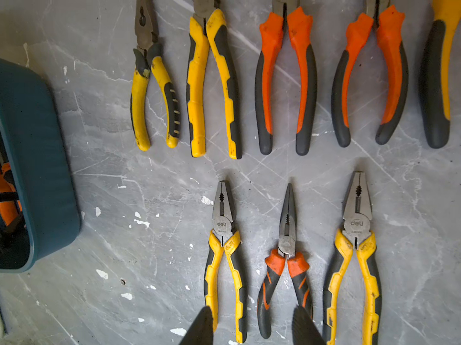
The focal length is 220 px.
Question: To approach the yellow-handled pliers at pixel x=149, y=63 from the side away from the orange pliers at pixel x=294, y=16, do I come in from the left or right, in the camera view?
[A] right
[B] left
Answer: [B]

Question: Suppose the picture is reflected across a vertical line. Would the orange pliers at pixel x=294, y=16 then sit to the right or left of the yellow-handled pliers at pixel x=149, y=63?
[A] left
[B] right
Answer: [A]

